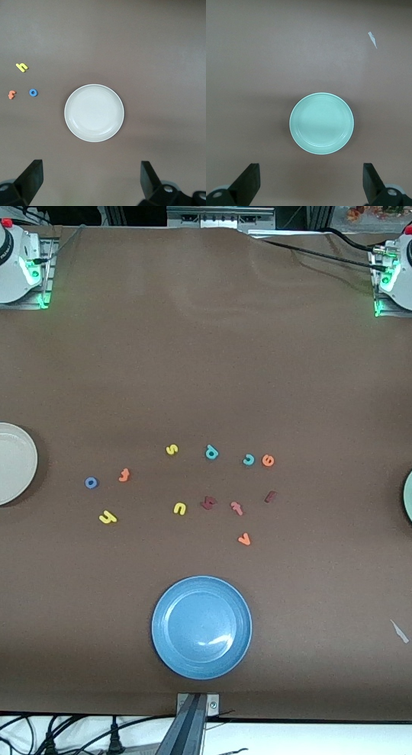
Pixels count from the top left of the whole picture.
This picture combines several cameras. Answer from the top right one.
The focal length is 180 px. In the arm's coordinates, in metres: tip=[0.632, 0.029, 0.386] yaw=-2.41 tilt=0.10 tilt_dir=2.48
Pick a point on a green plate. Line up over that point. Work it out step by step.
Green plate: at (322, 122)
Going straight down, the gripper lands at: (317, 98)
Gap right in the picture ≈ 0.013 m
Gap up in the picture ≈ -0.078 m
Picture right, in the arm's axes = (cos(yaw), sin(yaw)) = (cos(-2.41), sin(-2.41)) = (-0.744, -0.668)
Picture up, in the arm's axes = (-sin(yaw), cos(yaw)) = (0.668, -0.744)
Move = gap right × picture right + gap up × picture up = 0.013 × (-0.744, -0.668) + (-0.078) × (0.668, -0.744) = (-0.062, 0.049) m
Target = tip + move = (0.632, 0.029) + (-0.062, 0.049) = (0.570, 0.078) m
Length of the move = √((-0.062)² + 0.049²) = 0.079 m
Already lined up (within 0.02 m)? 0.079 ≥ 0.02, so no
